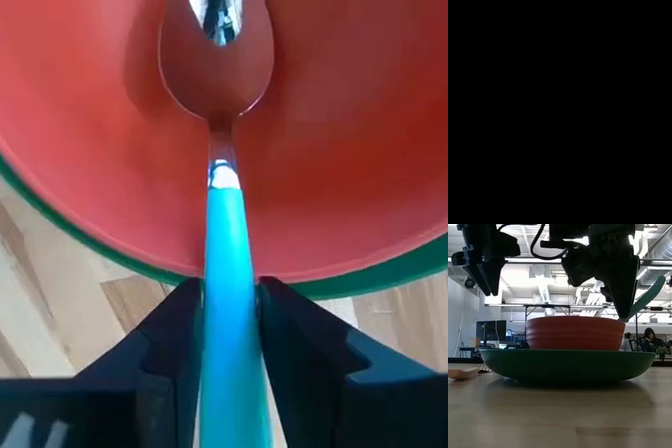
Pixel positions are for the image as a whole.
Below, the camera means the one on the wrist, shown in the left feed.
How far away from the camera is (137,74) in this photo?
16.2 centimetres

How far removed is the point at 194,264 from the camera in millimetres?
124

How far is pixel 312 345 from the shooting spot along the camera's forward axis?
70 millimetres

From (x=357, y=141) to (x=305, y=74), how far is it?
1.59 inches

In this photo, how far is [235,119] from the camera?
177mm

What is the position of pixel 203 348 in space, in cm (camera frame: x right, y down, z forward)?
(-0.5, 3.0, 9.7)

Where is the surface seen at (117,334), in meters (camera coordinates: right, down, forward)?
(-0.067, 0.069, 0.249)

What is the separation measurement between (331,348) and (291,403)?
19 millimetres

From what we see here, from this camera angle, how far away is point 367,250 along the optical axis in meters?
0.115

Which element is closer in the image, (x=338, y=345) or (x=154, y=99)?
(x=338, y=345)

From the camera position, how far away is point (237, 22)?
163 mm

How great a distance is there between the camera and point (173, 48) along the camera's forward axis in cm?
17.0

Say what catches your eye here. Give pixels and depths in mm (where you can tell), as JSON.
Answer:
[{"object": "teal-handled spoon", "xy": [219, 75], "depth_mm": 173}, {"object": "red bowl", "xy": [362, 125]}]

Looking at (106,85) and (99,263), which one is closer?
(106,85)

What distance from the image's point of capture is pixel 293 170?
148 mm

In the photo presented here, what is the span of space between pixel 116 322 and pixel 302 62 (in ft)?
0.583

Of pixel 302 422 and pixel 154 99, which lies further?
pixel 154 99

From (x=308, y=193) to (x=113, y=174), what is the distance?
67 mm
